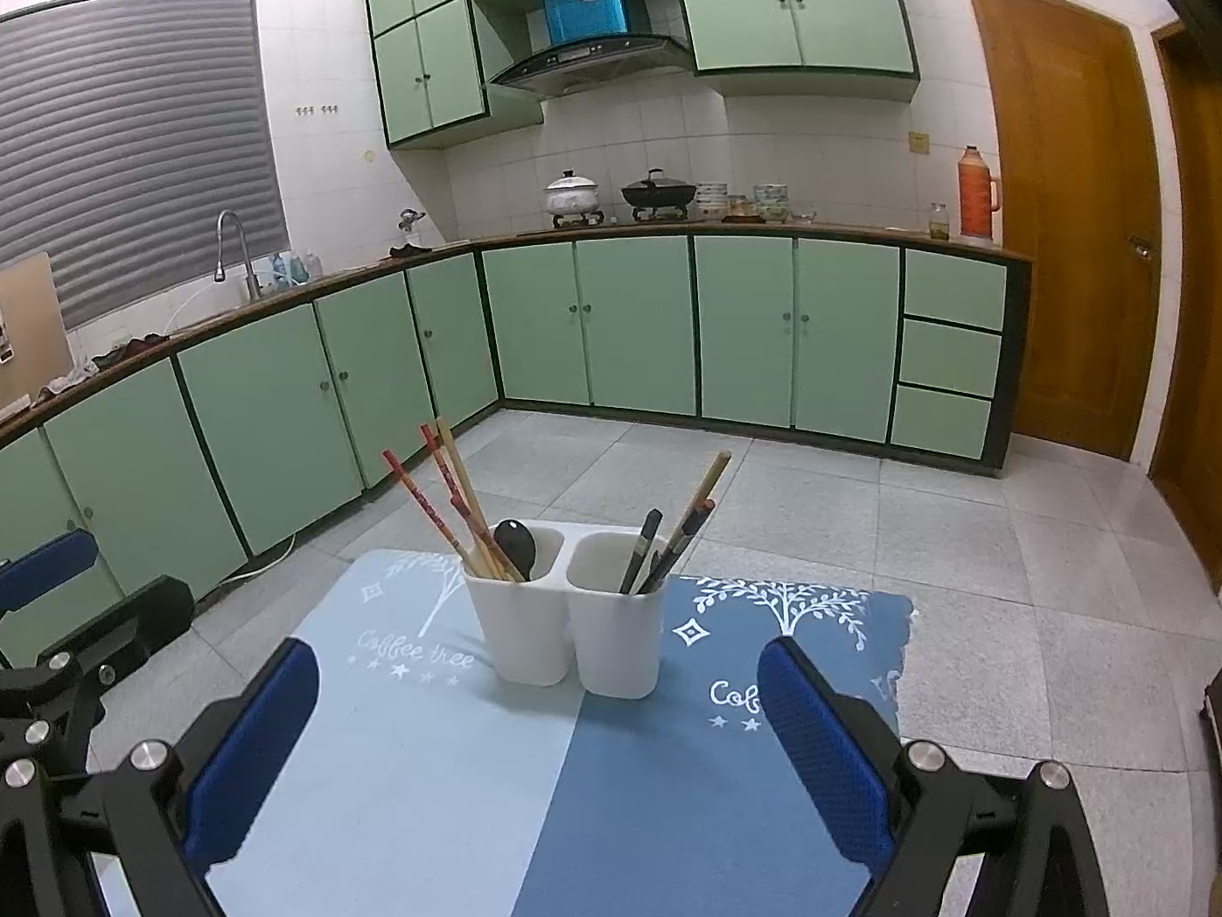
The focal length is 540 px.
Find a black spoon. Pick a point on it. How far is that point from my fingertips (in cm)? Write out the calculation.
Where the fingertips would meet: pixel (544, 643), depth ≈ 12.9 cm
Black spoon: pixel (515, 541), depth ≈ 43.2 cm
Ahead = object depth − fingertip depth = 43.2 − 12.9 = 30.3 cm
Right of the fingertips ≈ -2.0 cm
Down from the fingertips ≈ 0.0 cm
Distance = √(ahead² + right² + down²) = √(30.3² + (-2.0)² + 0.0²) = 30.4 cm
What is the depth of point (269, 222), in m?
1.807
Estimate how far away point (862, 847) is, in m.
0.062
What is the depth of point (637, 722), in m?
0.389
